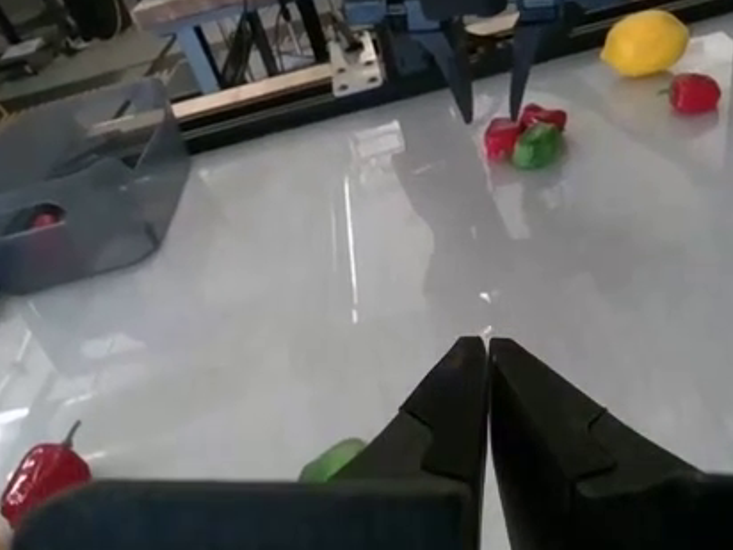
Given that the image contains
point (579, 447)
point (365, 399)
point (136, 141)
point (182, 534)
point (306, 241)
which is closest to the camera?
point (182, 534)

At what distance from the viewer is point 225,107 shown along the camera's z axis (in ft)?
2.031

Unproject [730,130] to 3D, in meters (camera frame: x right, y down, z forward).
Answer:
(0.250, -0.100, 0.366)

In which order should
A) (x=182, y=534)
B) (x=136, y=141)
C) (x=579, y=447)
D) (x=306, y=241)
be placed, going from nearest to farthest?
1. (x=182, y=534)
2. (x=579, y=447)
3. (x=306, y=241)
4. (x=136, y=141)

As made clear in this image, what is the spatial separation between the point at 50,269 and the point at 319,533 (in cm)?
46.3

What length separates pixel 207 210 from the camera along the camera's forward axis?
19.02 inches

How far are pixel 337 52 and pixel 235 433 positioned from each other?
1.633 feet

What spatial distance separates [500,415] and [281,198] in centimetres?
39.9

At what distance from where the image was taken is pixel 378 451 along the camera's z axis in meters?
0.064

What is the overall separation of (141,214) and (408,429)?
41.1cm

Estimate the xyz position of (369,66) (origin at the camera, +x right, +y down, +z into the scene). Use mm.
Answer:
(4, -215, 594)

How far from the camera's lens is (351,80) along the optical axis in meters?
0.576

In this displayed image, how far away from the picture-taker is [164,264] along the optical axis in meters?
0.436

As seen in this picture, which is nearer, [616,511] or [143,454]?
[616,511]

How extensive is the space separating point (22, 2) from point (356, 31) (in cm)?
521.1

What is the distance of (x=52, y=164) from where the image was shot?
545 millimetres

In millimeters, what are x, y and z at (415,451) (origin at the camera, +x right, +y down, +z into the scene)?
(5, 19, 63)

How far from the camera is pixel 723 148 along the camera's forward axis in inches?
13.97

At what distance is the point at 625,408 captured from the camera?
23.5cm

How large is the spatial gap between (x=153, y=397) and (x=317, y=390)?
0.096 metres

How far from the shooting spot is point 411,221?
391 millimetres

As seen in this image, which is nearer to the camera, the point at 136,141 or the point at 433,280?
the point at 433,280

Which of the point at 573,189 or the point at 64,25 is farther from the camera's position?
the point at 64,25
